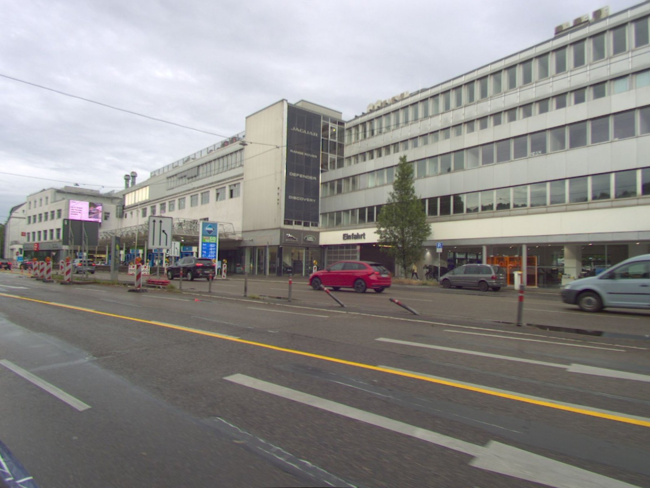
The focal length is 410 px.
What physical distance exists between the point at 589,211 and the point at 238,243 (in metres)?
36.5

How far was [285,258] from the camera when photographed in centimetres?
4918

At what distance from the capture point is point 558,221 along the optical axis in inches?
1069

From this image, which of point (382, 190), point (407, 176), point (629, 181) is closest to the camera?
point (629, 181)

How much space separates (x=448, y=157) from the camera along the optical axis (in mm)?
35320

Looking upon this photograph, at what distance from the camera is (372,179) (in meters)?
42.2

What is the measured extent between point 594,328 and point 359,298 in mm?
8433

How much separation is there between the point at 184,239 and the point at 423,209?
2991 cm

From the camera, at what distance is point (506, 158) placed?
112 feet

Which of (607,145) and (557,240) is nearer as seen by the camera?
(607,145)

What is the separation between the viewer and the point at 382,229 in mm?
34147

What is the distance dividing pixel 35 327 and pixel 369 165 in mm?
35821

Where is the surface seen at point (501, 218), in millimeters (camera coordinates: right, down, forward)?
(12944, -1797, 30199)

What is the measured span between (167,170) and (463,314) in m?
68.0

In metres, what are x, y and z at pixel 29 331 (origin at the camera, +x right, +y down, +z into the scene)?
(-5.94, 1.70, 7.98)

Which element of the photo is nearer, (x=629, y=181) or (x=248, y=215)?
(x=629, y=181)

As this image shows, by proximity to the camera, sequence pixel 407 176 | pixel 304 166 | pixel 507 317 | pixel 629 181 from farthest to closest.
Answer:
pixel 304 166 > pixel 407 176 > pixel 629 181 > pixel 507 317

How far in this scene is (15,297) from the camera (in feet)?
48.8

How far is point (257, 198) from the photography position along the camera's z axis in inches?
1860

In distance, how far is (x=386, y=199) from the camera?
128 feet

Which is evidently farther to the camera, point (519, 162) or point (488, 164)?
point (488, 164)

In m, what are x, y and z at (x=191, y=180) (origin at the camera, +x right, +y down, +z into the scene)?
(-20.71, -9.56, 62.11)

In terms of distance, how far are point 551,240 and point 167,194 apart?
195ft
